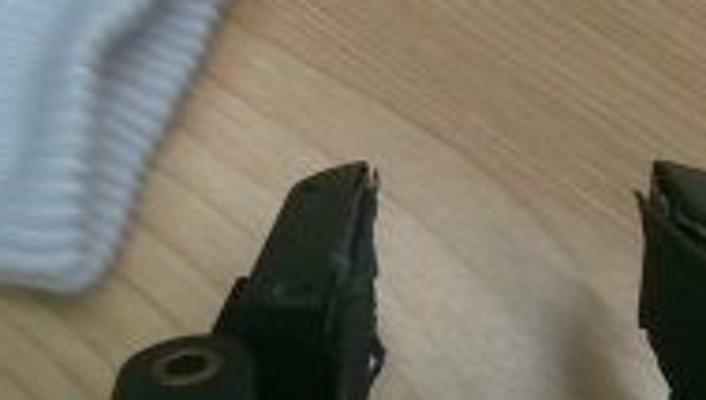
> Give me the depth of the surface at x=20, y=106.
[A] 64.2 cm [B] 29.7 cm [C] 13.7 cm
C
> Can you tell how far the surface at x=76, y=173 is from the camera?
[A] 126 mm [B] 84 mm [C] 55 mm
A
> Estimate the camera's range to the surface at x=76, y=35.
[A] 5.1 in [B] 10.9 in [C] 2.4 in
A
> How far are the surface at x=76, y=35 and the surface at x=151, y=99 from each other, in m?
0.017 m
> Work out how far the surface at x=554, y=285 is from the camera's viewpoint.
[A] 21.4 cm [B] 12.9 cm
B
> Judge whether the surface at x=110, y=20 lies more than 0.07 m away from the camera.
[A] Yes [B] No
A
